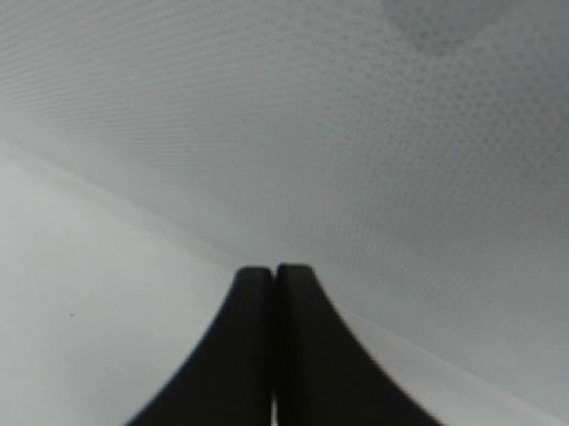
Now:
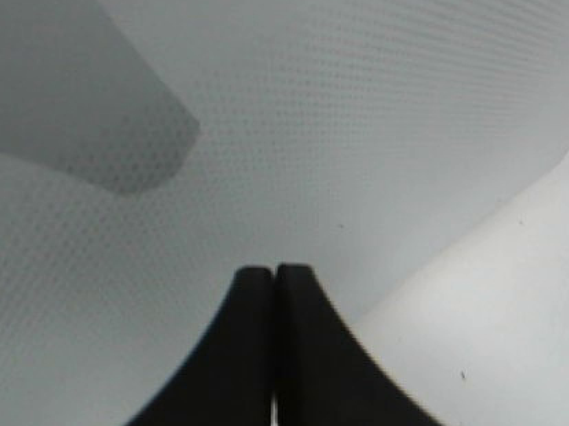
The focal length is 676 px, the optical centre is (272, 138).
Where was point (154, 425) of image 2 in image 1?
on the gripper
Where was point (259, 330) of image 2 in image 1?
on the gripper
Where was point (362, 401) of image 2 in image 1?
on the gripper
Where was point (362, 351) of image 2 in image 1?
on the gripper
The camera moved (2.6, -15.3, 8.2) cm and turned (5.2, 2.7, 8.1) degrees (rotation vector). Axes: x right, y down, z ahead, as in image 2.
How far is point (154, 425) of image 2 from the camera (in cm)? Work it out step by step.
In image 1: it moves with the camera, so can't triangulate
Estimated depth ≈ 7.1 cm
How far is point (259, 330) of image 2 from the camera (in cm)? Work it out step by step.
In image 1: it moves with the camera, so can't triangulate
Estimated depth ≈ 9.3 cm
